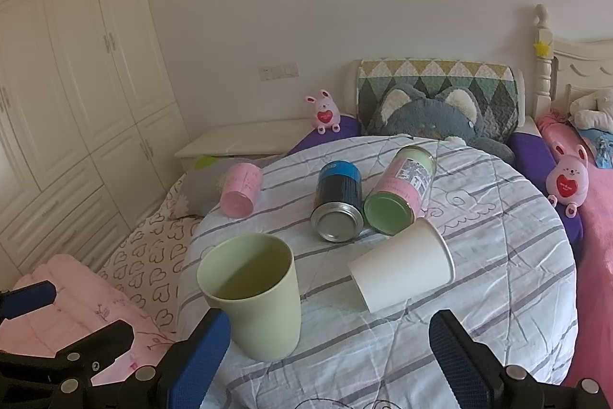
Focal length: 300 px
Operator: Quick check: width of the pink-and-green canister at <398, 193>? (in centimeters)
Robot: 6.5 cm.
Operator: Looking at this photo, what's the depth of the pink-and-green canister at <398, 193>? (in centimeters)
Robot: 33.8 cm.
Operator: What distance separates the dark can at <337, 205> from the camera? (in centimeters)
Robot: 34.9 cm.
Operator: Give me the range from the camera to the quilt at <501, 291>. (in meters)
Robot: 0.271 m.
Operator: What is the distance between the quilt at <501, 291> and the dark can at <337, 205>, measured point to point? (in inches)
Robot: 8.3 in.
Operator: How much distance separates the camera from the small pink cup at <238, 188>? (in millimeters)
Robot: 433 mm.
